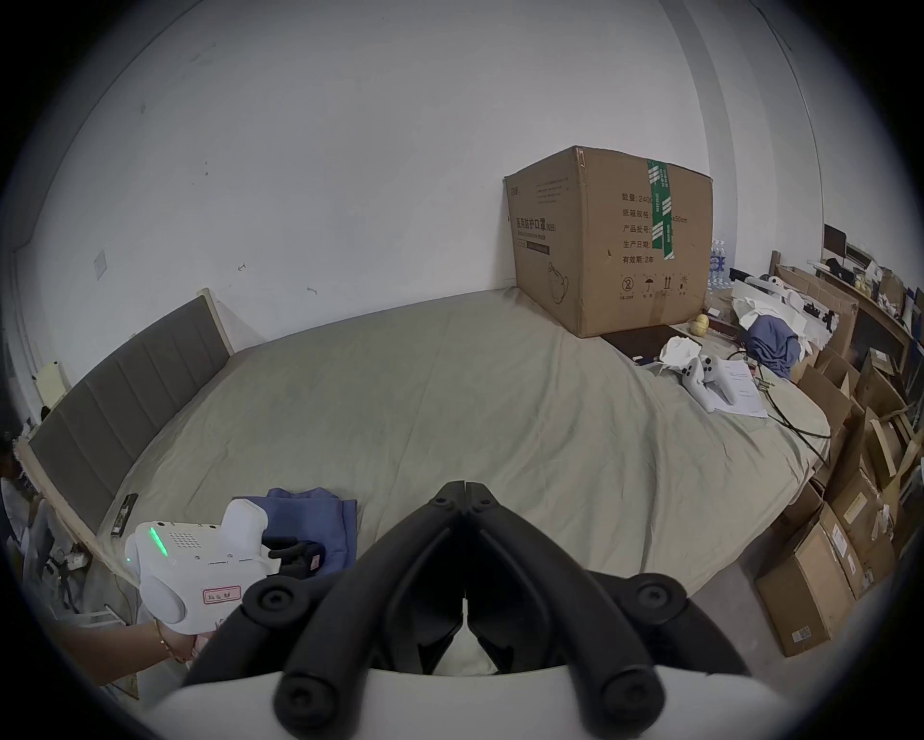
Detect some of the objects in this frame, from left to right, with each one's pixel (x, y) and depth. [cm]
blue crumpled cloth: [316, 514]; 32.2 cm
large cardboard box: [605, 241]; 56.4 cm
crumpled white tissue: [678, 351]; 49.5 cm
yellow round object: [699, 326]; 61.7 cm

